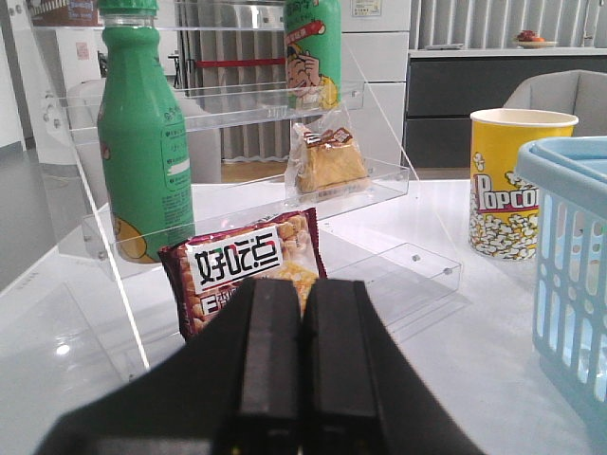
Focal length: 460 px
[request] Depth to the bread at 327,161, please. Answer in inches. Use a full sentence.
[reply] From the viewpoint of this photo, the bread at 327,161 is 18.8 in away.
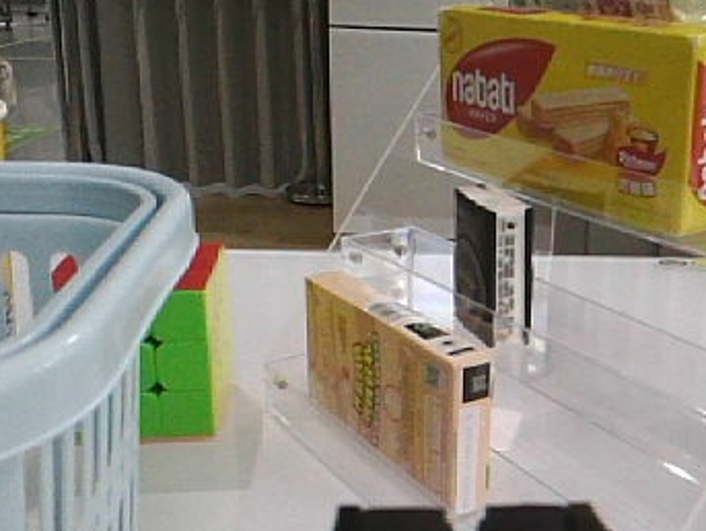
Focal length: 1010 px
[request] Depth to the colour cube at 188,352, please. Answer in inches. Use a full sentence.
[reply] From the viewpoint of this photo, the colour cube at 188,352 is 22.3 in away.
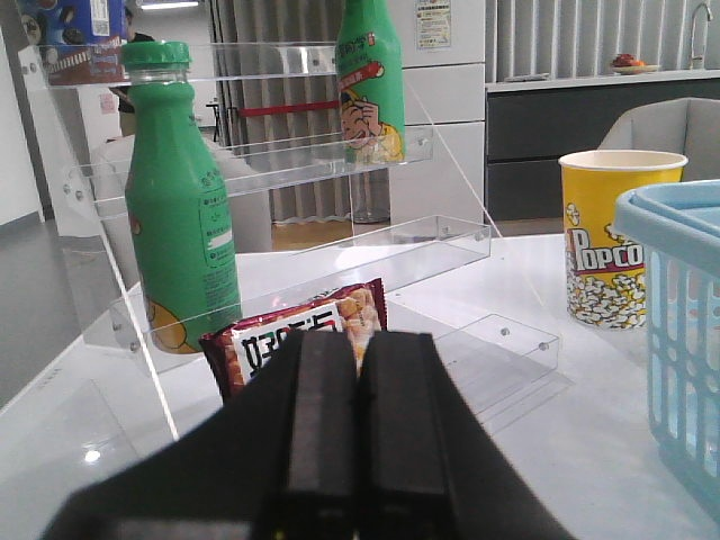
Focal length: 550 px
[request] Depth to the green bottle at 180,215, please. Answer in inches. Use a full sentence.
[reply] From the viewpoint of this photo, the green bottle at 180,215 is 14.0 in away.
